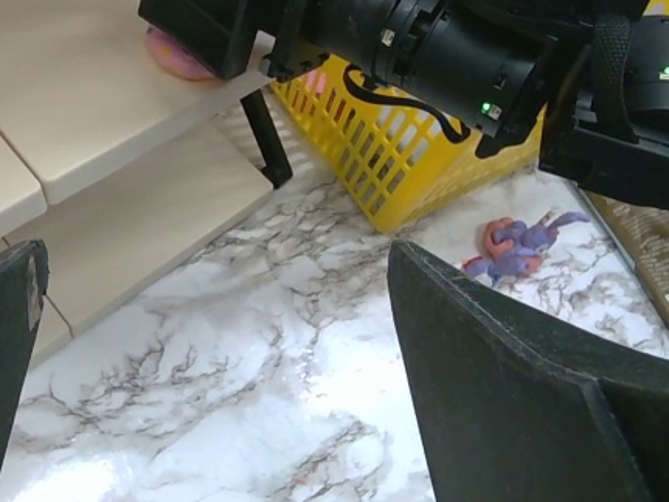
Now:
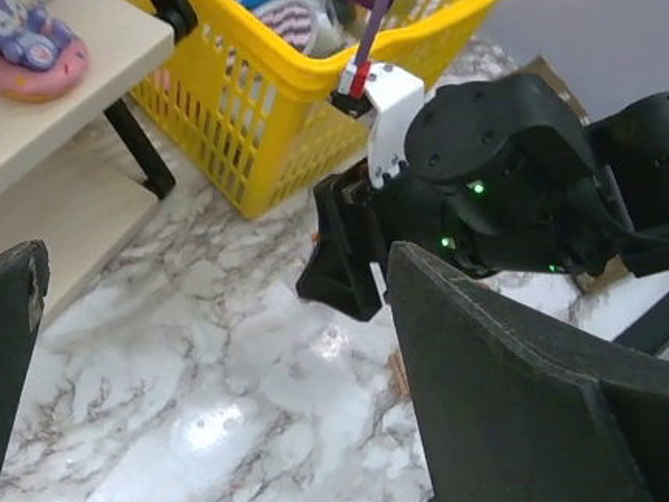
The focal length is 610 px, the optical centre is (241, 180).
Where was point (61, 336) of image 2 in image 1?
[159, 298]
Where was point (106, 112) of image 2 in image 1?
[242, 100]
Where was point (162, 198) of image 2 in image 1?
[277, 187]
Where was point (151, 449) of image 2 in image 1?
[224, 425]
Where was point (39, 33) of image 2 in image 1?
hidden
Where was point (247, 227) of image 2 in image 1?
[355, 234]
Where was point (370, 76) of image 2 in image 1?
hidden
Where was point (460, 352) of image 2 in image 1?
on the gripper
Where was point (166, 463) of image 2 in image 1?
[236, 442]
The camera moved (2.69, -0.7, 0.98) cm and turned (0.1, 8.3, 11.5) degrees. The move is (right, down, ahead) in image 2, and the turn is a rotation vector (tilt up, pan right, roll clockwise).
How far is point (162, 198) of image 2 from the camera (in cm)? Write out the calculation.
In image 1: (277, 187)
Lens distortion: small
Corrected for the turn = (277, 187) rotated by (-0.1, -8.3, -11.5) degrees = (190, 190)
Shift in x = 190 - 162 = 28 px
Pixels from centre = 190 - 241 = -51 px
Depth = (focal length * move right - pixels from centre * move ahead) / shift = (610 * 2.69 - (-51) * 0.98) / 28 = (1640.9 - (-49.98)) / 28 = 1690.88 / 28 = 60.4 cm
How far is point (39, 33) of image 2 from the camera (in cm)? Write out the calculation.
In image 1: hidden, so can't triangulate
Depth ~ 36.7 cm
